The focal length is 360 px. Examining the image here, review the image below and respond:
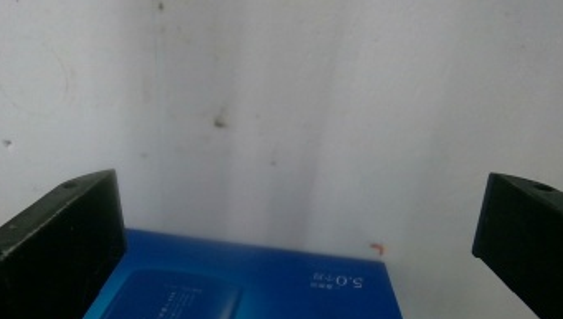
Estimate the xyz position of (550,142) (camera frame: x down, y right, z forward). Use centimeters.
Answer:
(-1.0, 15.9, 21.9)

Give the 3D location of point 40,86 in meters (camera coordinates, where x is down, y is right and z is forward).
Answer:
(-0.048, -0.158, 0.228)

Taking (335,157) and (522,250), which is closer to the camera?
(522,250)

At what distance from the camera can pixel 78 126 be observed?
0.235m

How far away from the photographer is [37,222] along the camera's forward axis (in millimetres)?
66

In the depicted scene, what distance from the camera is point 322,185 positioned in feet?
0.775

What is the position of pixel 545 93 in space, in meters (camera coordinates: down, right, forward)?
(-0.037, 0.149, 0.211)

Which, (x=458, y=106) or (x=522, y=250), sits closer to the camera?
(x=522, y=250)

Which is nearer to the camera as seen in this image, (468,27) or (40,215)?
(40,215)

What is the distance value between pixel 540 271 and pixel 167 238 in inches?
8.69

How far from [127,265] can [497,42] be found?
249mm

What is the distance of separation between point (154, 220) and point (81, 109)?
0.295 ft

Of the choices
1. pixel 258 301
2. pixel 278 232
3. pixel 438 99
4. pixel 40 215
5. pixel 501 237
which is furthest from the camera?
pixel 278 232

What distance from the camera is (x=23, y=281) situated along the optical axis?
0.060m

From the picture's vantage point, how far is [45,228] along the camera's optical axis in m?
0.065

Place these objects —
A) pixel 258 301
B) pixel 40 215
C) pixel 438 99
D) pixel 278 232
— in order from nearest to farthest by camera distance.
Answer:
pixel 40 215, pixel 258 301, pixel 438 99, pixel 278 232

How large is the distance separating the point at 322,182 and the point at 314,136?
32mm

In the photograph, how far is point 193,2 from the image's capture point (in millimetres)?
206

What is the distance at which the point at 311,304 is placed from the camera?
0.197m

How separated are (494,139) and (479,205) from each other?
0.044 meters

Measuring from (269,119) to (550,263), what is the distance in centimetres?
16.9

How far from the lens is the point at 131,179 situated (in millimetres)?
244

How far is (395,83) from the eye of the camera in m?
0.214
